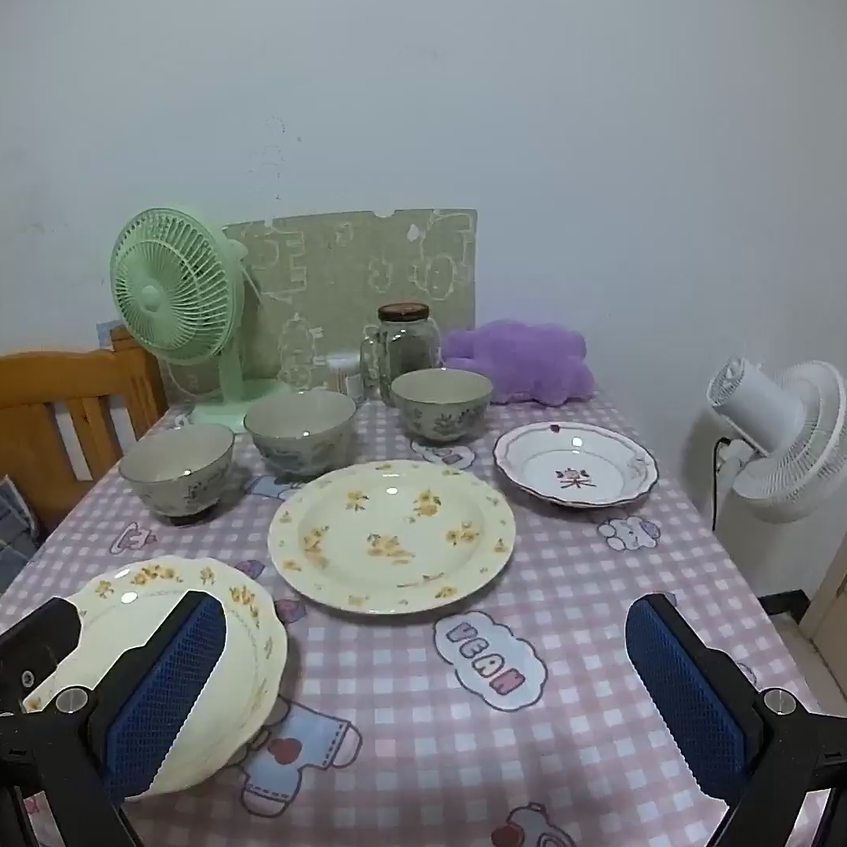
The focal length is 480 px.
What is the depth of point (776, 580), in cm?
106.6
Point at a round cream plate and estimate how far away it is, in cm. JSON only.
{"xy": [121, 606], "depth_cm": 32.2}
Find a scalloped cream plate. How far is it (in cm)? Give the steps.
Position in the image: (399, 535)
Edges: (269, 537), (513, 537)
Size in the image = 513 - 269 = 244 px
Actual size ≈ 20.0 cm
Depth = focal length · actual size / size in the image = 480 · 20.0 / 244 = 39.3 cm
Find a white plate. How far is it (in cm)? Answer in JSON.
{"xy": [570, 464], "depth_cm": 52.8}
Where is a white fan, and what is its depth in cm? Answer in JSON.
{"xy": [801, 421], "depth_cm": 58.7}
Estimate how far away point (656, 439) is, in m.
0.840
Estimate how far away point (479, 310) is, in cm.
73.2
